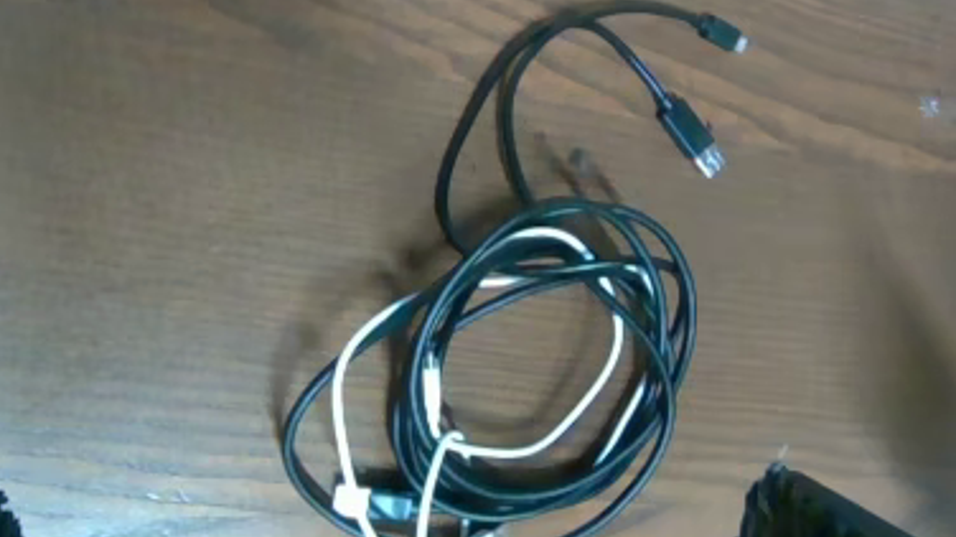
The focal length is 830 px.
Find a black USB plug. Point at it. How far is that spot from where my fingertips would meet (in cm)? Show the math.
Where the fingertips would meet: pixel (369, 523), depth: about 9.5 cm
Black USB plug: pixel (690, 131), depth: about 39.6 cm
Forward = object depth - fingertip depth = 39.6 - 9.5 = 30.1 cm
Right of the fingertips: about 15.1 cm
Down from the fingertips: about -8.1 cm
Total distance = sqrt(forward^2 + right^2 + down^2) = sqrt(30.1^2 + 15.1^2 + (-8.1)^2) = 34.6 cm
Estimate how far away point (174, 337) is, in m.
0.302
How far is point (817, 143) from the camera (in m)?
0.437
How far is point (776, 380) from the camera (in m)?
0.412
